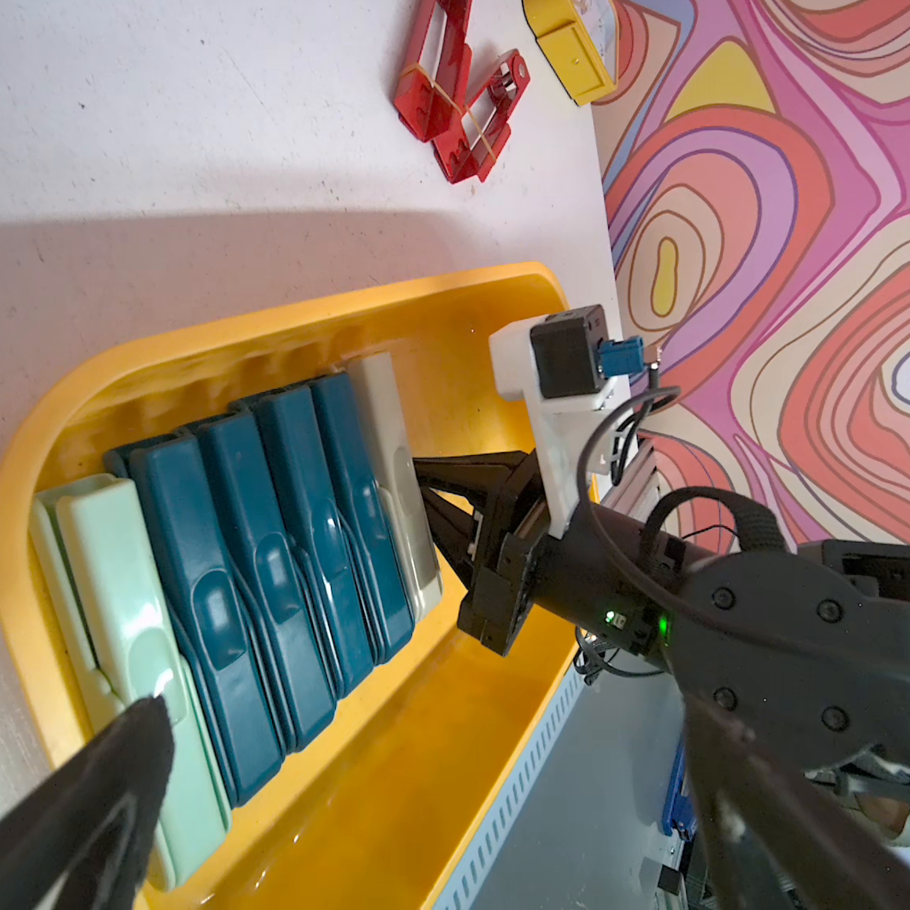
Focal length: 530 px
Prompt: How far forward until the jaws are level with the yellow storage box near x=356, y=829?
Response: Approximately 8.3 centimeters.

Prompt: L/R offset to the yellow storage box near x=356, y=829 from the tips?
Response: Left: 3.0 centimeters.

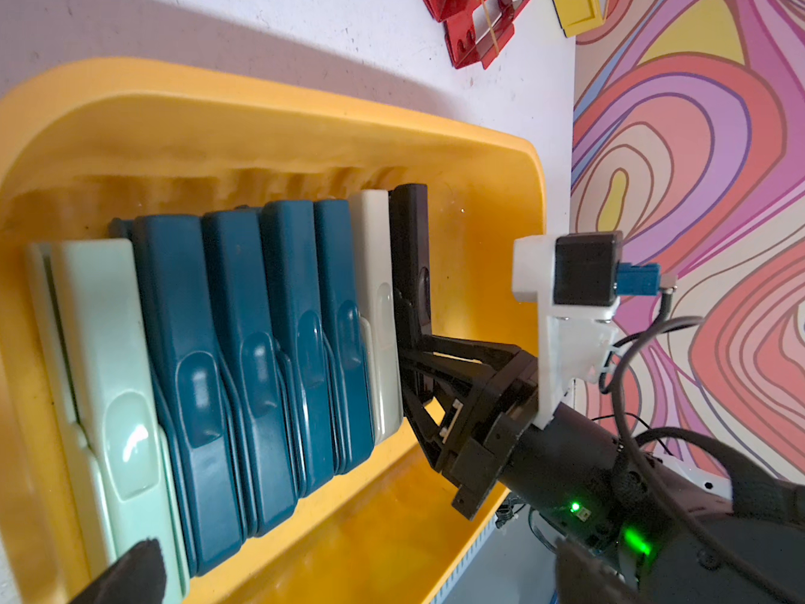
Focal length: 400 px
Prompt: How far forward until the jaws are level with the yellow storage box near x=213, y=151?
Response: Approximately 10.4 centimeters.

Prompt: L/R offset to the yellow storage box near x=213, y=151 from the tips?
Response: Left: 5.3 centimeters.

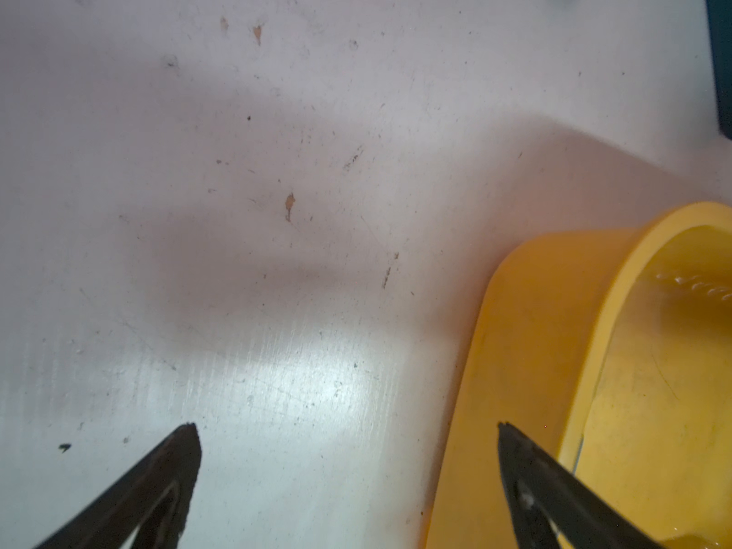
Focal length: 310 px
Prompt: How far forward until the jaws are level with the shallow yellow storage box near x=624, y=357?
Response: Approximately 9.8 centimeters.

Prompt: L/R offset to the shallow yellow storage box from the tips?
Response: Right: 19.0 centimeters.

